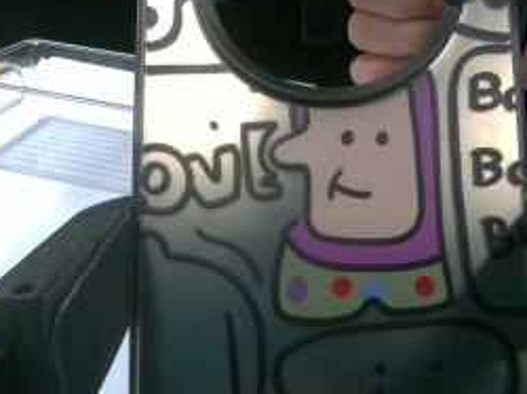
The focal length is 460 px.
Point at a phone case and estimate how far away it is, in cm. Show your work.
Pixel: (336, 329)
Edge pixels: (140, 191), (525, 191)
Apparent size = 525 - 140 = 385 px
Real size ≈ 6.8 cm
Depth = focal length * real size / apparent size = 460 * 6.8 / 385 = 8.1 cm
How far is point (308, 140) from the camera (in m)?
0.080
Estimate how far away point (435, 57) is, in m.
0.083
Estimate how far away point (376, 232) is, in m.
0.079
